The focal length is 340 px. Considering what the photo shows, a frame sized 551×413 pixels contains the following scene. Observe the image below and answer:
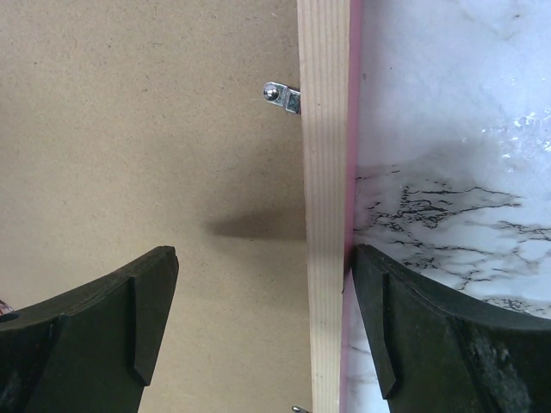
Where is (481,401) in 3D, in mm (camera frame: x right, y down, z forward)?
(38, 36, 61)

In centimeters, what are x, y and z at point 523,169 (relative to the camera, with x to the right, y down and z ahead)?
(8.3, -1.3, 11.3)

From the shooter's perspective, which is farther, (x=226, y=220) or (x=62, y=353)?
(x=226, y=220)

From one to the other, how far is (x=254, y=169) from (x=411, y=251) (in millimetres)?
76

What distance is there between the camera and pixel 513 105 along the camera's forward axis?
0.345 ft

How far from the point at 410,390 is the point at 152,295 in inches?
3.39

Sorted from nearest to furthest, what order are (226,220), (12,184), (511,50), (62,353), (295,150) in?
(62,353) → (511,50) → (295,150) → (226,220) → (12,184)

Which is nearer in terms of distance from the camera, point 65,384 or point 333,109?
point 65,384

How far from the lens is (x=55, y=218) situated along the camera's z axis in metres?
0.21

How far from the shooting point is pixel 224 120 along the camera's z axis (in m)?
0.14

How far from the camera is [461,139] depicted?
11.5cm

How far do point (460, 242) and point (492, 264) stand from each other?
0.051ft

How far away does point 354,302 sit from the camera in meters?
0.17

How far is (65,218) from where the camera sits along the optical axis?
0.670 ft

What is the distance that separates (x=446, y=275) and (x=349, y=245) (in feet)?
0.14

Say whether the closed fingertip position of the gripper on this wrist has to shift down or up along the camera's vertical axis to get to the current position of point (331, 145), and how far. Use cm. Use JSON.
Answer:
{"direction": "up", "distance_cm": 4.1}

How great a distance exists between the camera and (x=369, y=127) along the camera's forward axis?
125 millimetres

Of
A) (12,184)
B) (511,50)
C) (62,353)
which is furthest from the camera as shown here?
(12,184)

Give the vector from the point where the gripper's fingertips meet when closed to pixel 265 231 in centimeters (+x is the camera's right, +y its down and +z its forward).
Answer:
(0.0, -0.9, 1.3)

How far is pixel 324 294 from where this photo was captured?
148 millimetres

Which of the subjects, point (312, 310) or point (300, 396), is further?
point (300, 396)

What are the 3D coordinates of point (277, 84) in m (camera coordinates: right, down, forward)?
(0.000, -0.047, 0.127)

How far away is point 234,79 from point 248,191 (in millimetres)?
48

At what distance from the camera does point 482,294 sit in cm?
14.0

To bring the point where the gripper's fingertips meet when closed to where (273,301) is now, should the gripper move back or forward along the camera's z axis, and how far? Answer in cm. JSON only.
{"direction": "forward", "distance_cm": 3.2}

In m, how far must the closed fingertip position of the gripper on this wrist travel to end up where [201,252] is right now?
0.05
